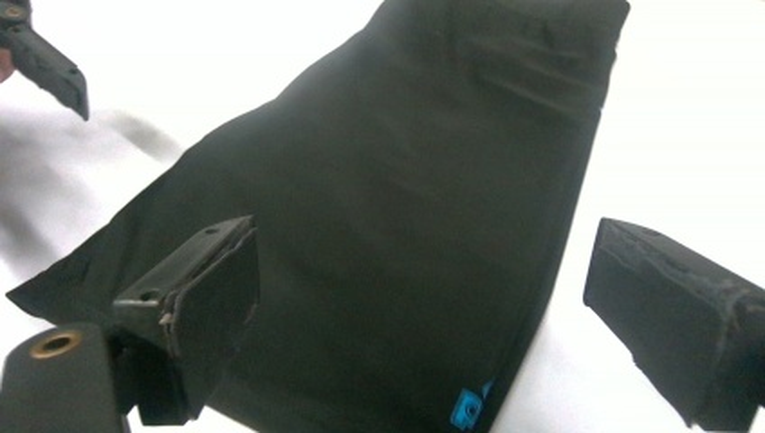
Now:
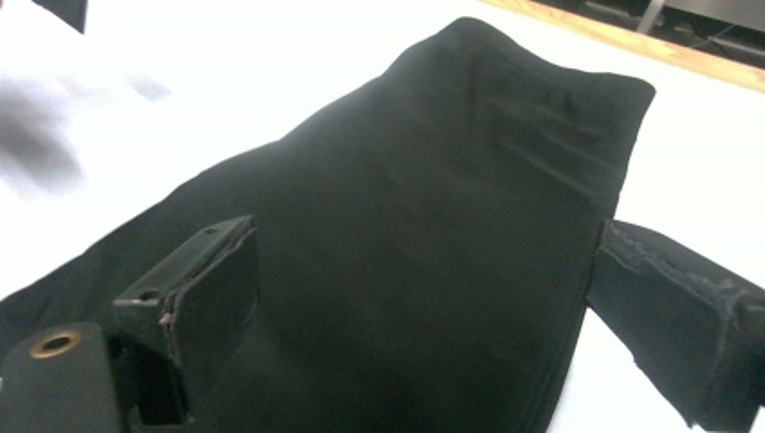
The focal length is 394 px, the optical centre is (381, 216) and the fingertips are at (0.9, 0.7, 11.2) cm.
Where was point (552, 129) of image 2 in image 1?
[531, 58]
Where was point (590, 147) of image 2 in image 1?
[570, 70]
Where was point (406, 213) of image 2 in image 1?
[399, 151]
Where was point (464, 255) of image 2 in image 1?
[455, 181]
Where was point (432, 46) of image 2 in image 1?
out of view
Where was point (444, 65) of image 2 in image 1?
[422, 10]
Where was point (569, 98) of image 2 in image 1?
[546, 26]
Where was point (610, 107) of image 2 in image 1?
[587, 29]
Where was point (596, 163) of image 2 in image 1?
[576, 84]
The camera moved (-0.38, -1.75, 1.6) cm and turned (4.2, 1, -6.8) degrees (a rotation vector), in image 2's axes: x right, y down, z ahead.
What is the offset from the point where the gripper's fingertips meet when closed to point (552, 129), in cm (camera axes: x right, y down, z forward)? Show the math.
Same point in image 1: (531, 58)
Lens distortion: small
With the camera's turn undone = (531, 58) rotated by (-4.2, -1, 6.8) degrees = (535, 109)
Disparity in y = 109 − 129 = -20 px
Pixels from centre = 109 − 216 = -107 px
Depth = (focal length × move down − pixels from centre × move ahead) / disparity = (394 × (-1.75) − (-107) × 1.6) / (-20) = (-689.5 − (-171.2)) / (-20) = -518.3 / (-20) = 25.9 cm
Right of the camera = (x − centre x) × depth / focal length = (552 − 381) × 25.9 / 394 = 11.2 cm
Down from the camera = (y − centre y) × depth / focal length = (129 − 216) × 25.9 / 394 = -5.7 cm
Offset = (right, down, depth) − fingertips = (11.2, -5.7, 25.9) − (0.9, 0.7, 11.2) = (10.3, -6.4, 14.7) cm
Would closing now pinch that exact spot? no
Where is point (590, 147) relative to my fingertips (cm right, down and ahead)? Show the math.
Same point in image 1: (570, 70)
Lens distortion: small
With the camera's turn undone = (570, 70) rotated by (-4.2, -1, 6.8) degrees = (571, 125)
Disparity in y = 125 − 147 = -22 px
Pixels from centre = 125 − 216 = -91 px
Depth = (focal length × move down − pixels from centre × move ahead) / disparity = (394 × (-1.75) − (-91) × 1.6) / (-22) = (-689.5 − (-145.6)) / (-22) = -543.9 / (-22) = 24.7 cm
Right of the camera = (x − centre x) × depth / focal length = (590 − 381) × 24.7 / 394 = 13.1 cm
Down from the camera = (y − centre y) × depth / focal length = (147 − 216) × 24.7 / 394 = -4.3 cm
Offset = (right, down, depth) − fingertips = (13.1, -4.3, 24.7) − (0.9, 0.7, 11.2) = (12.2, -5.0, 13.5) cm
Would closing now pinch that exact spot? no
